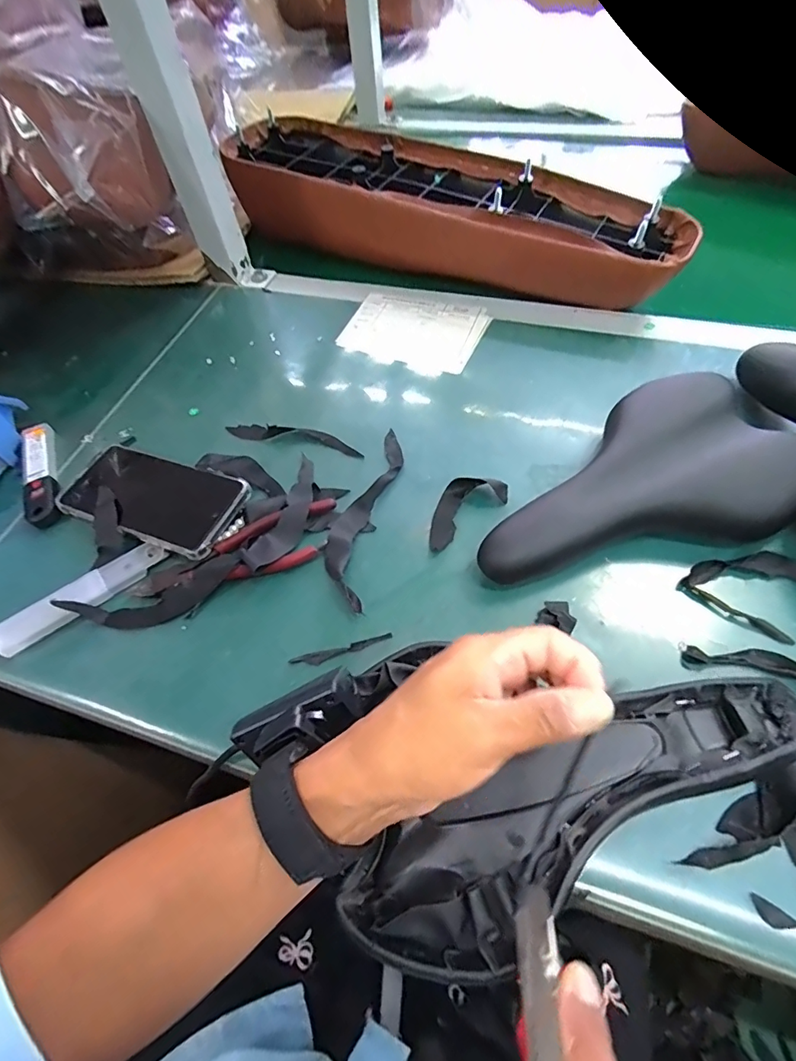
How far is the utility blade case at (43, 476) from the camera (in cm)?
44.3
